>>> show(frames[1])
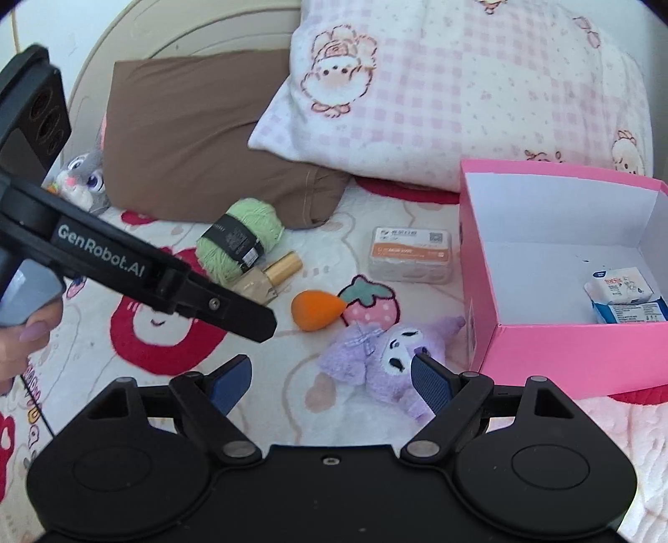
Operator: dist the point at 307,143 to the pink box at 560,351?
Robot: About 0.367 metres
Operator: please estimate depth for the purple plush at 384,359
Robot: About 0.228 metres
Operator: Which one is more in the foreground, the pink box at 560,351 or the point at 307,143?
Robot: The pink box at 560,351
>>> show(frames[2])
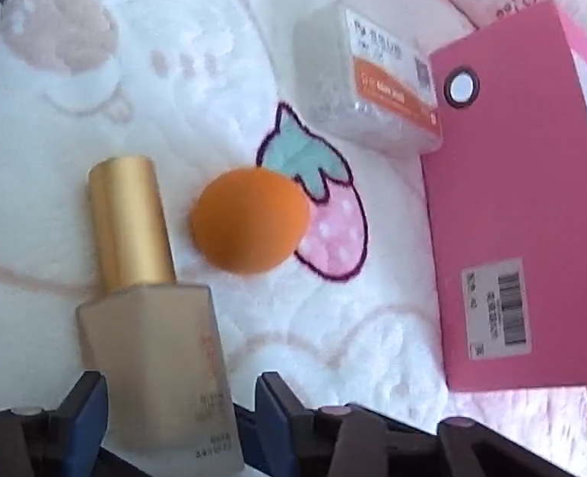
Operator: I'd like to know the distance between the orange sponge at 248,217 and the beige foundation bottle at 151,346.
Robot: About 0.066 metres
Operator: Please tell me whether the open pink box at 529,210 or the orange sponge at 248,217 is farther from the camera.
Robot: The open pink box
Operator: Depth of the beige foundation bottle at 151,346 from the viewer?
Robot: About 0.147 metres
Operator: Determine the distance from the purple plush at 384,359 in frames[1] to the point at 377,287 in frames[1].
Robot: About 0.115 metres
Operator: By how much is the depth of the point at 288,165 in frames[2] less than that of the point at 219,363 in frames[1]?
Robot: 0.050 metres
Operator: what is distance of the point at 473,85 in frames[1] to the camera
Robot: About 0.324 metres
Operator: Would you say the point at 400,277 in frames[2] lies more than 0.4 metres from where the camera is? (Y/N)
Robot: N
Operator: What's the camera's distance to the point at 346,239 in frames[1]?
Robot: About 0.389 metres
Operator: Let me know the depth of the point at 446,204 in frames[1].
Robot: About 0.392 metres
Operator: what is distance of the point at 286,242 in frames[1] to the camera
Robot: About 0.417 metres
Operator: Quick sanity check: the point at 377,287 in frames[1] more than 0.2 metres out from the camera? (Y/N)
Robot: Y
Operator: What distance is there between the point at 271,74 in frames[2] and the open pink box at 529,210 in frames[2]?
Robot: About 0.148 metres
